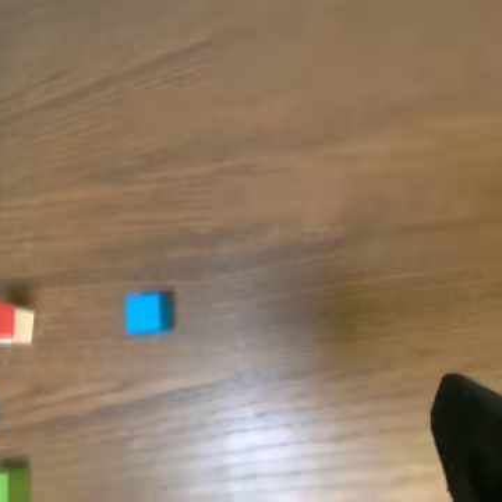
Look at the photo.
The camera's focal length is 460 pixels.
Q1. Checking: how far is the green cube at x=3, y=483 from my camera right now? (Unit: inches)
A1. 13.3

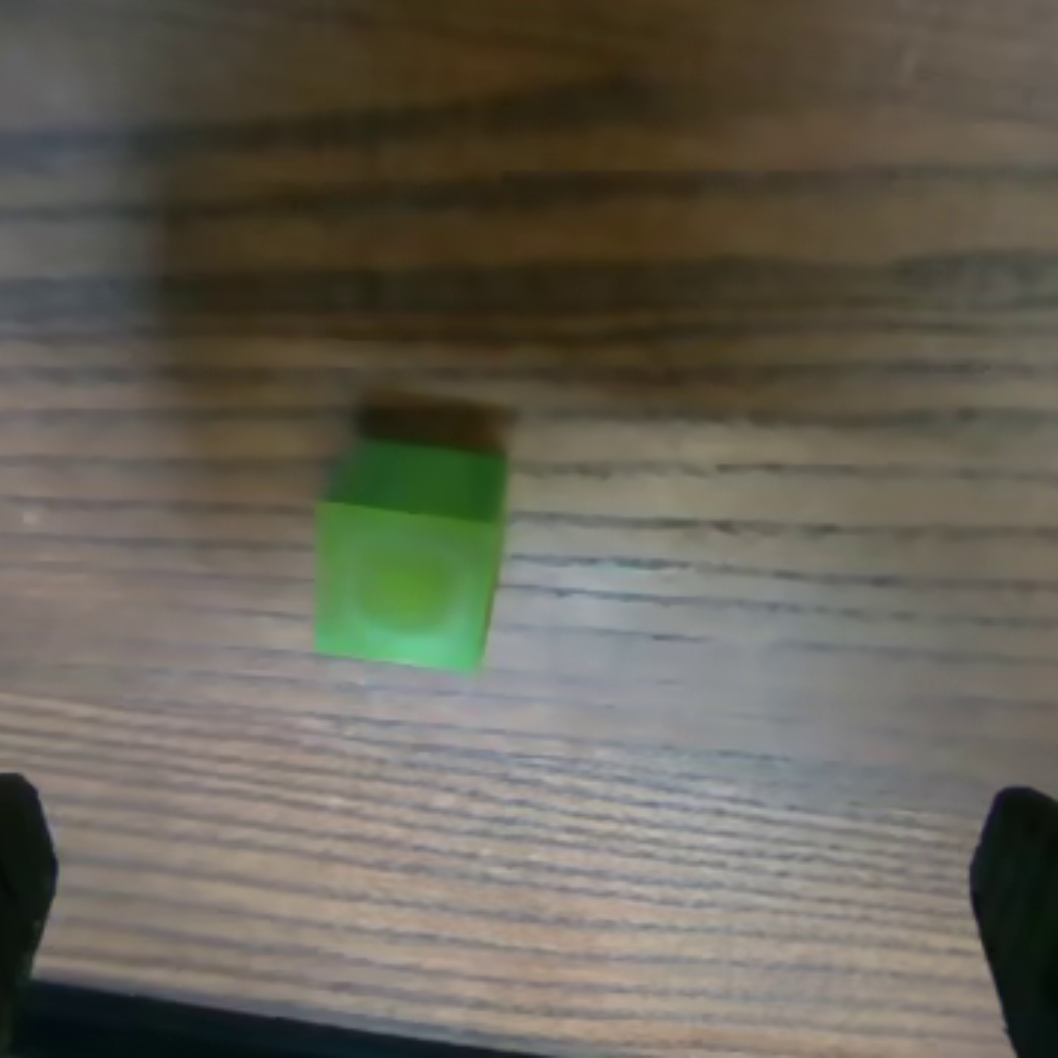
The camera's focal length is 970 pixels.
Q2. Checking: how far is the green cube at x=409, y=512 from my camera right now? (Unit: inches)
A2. 5.2

